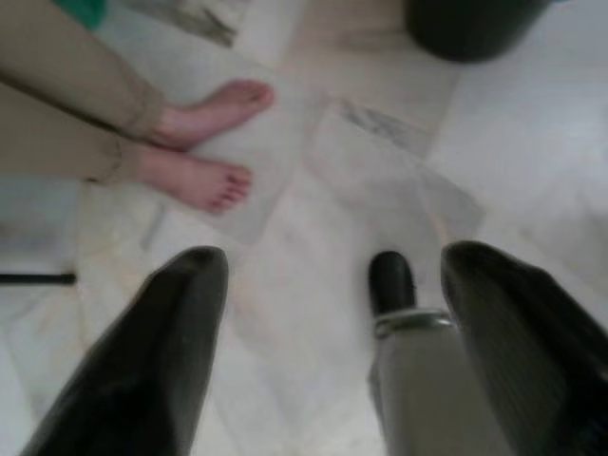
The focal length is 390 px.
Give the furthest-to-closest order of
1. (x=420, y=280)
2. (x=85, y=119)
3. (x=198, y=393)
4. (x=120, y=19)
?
(x=120, y=19) > (x=420, y=280) > (x=85, y=119) > (x=198, y=393)

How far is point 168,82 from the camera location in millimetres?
805

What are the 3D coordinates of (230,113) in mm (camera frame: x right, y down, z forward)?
(-148, -213, 714)

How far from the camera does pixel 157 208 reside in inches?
28.55

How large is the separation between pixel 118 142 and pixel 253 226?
0.852ft

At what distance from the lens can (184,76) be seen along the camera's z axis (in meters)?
0.79

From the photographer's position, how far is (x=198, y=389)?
0.253 feet

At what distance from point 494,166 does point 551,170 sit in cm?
8.6

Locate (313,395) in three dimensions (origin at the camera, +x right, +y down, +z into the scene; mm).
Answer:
(7, 283, 640)

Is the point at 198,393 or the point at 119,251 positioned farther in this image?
the point at 119,251

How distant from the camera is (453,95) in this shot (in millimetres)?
655

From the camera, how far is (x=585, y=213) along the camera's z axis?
59.1 cm

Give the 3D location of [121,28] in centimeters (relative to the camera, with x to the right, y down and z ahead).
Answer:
(-43.2, -45.4, 86.7)

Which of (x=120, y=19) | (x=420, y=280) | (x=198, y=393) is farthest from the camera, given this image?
(x=120, y=19)

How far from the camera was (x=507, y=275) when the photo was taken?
7.5 centimetres

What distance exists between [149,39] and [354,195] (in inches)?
23.06

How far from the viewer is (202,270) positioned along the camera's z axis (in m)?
0.08

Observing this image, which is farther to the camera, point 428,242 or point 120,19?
point 120,19

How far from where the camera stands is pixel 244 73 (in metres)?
0.75

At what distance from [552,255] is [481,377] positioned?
609mm

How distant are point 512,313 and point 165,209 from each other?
0.72 meters

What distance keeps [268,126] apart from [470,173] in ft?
1.20

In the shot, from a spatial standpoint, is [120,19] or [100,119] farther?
[120,19]
